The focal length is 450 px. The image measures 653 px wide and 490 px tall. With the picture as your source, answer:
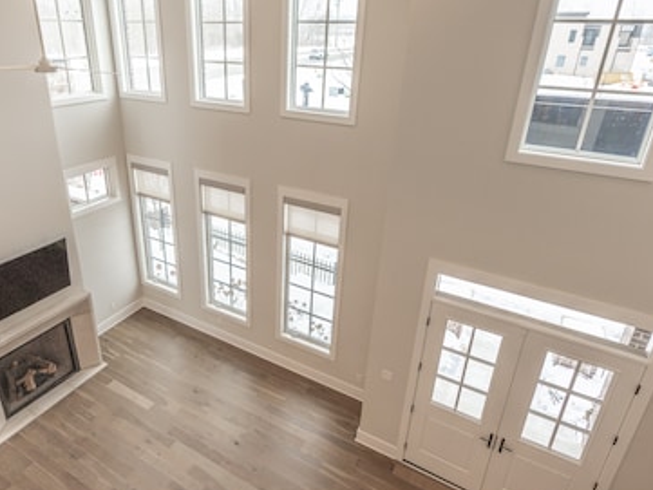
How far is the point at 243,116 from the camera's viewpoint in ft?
16.6

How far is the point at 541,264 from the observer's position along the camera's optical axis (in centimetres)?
373

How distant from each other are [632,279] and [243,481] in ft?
12.7

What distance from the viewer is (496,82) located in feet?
11.1

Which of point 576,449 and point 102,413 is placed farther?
point 102,413

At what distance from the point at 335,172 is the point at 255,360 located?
9.75 ft

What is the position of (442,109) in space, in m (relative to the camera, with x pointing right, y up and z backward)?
(0.89, 1.09, -3.62)

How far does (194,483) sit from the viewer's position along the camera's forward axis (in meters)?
4.57

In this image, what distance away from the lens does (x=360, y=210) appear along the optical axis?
4877 millimetres

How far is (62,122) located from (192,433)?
4.04 meters

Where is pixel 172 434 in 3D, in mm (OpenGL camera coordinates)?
(-1763, -2111, -5036)

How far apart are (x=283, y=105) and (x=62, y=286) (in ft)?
11.3

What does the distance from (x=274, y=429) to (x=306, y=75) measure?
3.98m

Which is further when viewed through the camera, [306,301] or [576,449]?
[306,301]

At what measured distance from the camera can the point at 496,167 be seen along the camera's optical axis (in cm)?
361

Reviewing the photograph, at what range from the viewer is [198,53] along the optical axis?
200 inches

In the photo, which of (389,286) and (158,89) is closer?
(389,286)

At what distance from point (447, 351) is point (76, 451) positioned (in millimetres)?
4003

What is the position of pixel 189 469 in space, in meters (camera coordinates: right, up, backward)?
(-1.46, -2.30, -4.70)

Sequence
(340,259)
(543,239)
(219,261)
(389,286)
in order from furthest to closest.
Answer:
(219,261) > (340,259) > (389,286) > (543,239)

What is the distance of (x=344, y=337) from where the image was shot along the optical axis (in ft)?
18.4

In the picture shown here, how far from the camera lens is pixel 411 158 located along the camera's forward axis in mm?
3869

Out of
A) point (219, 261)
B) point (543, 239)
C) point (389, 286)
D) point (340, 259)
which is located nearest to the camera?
point (543, 239)
